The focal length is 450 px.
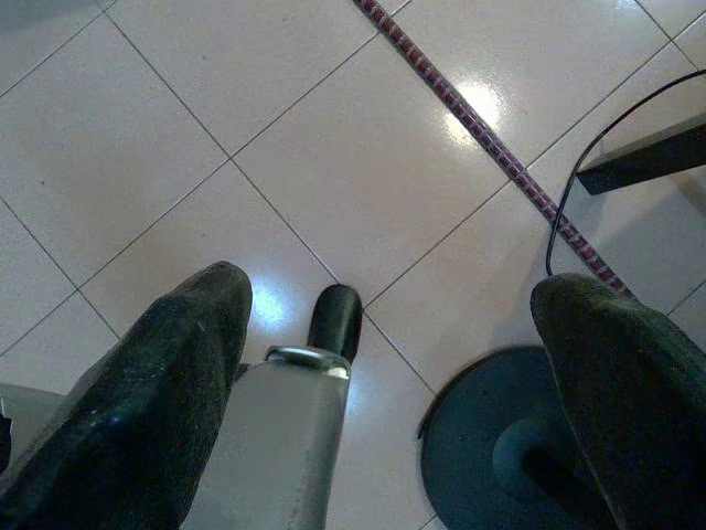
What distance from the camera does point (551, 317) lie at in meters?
0.095

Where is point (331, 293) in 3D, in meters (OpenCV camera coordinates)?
(-0.030, 0.048, 0.634)

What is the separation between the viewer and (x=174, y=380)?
0.064 m

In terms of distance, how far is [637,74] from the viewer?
66.0cm

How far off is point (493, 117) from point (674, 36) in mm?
304

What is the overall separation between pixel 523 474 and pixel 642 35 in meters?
0.672

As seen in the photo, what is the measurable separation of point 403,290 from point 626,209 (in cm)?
35.6

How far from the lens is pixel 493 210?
65.1 centimetres

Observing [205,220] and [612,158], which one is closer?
[612,158]

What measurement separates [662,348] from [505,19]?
0.725 meters

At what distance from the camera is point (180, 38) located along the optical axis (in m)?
0.663

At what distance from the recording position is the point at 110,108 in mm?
660

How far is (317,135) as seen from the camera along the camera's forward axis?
657mm

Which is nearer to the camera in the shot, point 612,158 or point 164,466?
point 164,466

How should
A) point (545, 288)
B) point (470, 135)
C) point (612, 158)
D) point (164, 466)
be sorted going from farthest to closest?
point (470, 135) → point (612, 158) → point (545, 288) → point (164, 466)

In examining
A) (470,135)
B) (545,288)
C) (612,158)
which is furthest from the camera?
(470,135)

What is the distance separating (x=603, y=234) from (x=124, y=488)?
724 millimetres

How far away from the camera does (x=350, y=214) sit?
25.78 inches

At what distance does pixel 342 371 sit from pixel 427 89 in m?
0.495

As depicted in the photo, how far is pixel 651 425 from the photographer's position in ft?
0.213

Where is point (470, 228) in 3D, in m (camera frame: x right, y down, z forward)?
(0.173, -0.046, 0.651)

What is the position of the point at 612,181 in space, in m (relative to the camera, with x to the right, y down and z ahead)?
(0.351, -0.105, 0.594)
